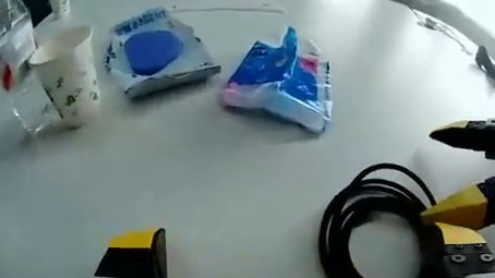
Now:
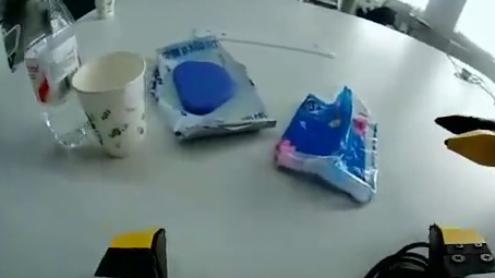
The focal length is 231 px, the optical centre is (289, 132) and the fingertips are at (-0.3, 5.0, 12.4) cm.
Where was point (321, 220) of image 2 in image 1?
[275, 154]
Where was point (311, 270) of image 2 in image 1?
[267, 203]
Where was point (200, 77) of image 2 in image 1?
[149, 44]
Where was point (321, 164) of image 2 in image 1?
[266, 97]
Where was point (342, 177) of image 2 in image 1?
[290, 106]
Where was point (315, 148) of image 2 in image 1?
[259, 82]
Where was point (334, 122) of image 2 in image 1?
[280, 62]
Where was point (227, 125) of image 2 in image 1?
[172, 75]
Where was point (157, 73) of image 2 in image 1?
[110, 49]
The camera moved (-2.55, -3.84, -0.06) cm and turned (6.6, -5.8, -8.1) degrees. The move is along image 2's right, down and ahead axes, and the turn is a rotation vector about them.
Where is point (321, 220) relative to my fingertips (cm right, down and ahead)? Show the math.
Match in image 1: (275, 154)
Lens distortion: too large to triangulate
Depth by eye ≈ 19.0 cm
Right of the camera ≈ 2.8 cm
Down from the camera ≈ 7.7 cm
From the fingertips = (right, down, depth) - fingertips = (2.8, 7.7, 19.0) - (-0.3, 5.0, 12.4) = (3.1, 2.7, 6.6) cm
Is that point where the fingertips would close? no
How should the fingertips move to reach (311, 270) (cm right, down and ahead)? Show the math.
Match in image 1: (267, 203)
Lens distortion: too large to triangulate
Depth by eye ≈ 15.4 cm
Right of the camera ≈ 1.7 cm
Down from the camera ≈ 10.6 cm
From the fingertips = (right, down, depth) - fingertips = (1.7, 10.6, 15.4) - (-0.3, 5.0, 12.4) = (2.0, 5.6, 3.0) cm
Is that point where the fingertips would close? no
